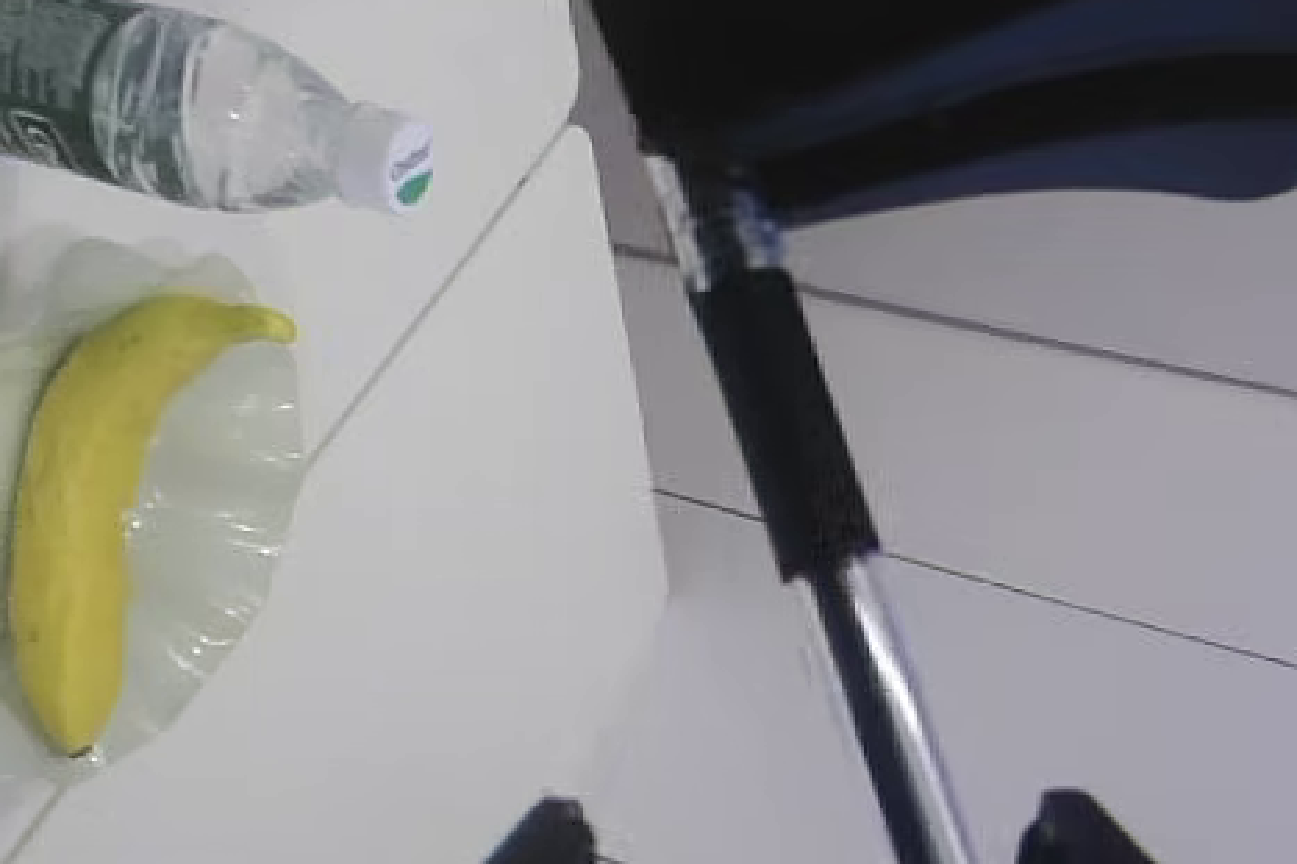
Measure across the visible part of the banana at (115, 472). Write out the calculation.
Actual span ~ 16.4 cm
Edges: (20, 670), (201, 298)
Span in pixels = sqrt((201 - 20)**2 + (670 - 298)**2) = 414 px
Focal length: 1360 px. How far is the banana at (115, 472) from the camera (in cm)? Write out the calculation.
Distance from the camera = focal length * actual span / span in pixels = 1360 * 16.4 / 414 = 53.9 cm
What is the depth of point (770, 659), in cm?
141.2
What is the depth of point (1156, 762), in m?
1.299
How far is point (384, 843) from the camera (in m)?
0.959
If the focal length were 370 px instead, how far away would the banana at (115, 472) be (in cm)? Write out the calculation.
Distance from the camera = focal length * actual span / span in pixels = 370 * 16.4 / 414 = 14.7 cm
